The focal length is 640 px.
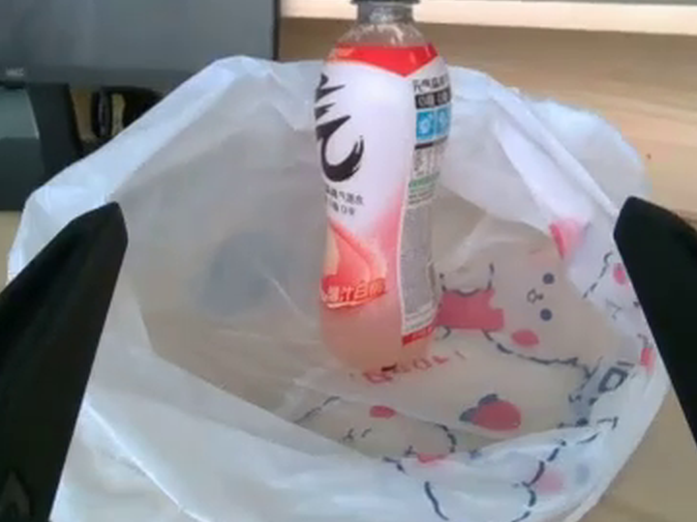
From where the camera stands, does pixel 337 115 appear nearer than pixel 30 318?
No

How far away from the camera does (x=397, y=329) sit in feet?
1.103

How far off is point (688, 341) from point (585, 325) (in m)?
0.269

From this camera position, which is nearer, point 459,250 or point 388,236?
point 388,236

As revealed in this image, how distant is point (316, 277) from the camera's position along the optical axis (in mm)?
398

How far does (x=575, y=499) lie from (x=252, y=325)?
196 mm

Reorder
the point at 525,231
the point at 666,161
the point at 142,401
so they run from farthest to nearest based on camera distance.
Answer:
the point at 666,161, the point at 525,231, the point at 142,401

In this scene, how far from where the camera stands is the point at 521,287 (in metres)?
0.403

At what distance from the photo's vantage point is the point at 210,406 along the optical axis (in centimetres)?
26.4

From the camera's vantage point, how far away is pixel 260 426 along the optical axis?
0.271 m

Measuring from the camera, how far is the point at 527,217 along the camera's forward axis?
38.2 centimetres

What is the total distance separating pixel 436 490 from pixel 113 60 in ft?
1.554

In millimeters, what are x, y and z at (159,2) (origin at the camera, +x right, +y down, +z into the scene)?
(-160, -220, 536)

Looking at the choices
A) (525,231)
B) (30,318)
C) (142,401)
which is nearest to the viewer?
(30,318)

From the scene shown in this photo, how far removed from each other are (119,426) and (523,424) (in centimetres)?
18.9

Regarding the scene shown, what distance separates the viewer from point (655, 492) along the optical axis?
28.1 cm

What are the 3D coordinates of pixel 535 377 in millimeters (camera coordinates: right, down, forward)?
(101, 63, 350)

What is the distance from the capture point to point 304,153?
1.176 feet

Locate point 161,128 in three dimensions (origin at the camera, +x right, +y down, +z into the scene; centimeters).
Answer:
(-8.4, -5.9, 28.5)

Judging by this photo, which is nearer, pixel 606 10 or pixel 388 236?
pixel 388 236

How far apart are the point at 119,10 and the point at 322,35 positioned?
7.25 inches

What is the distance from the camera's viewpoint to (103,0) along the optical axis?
1.787ft

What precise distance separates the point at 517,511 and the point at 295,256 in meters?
0.203
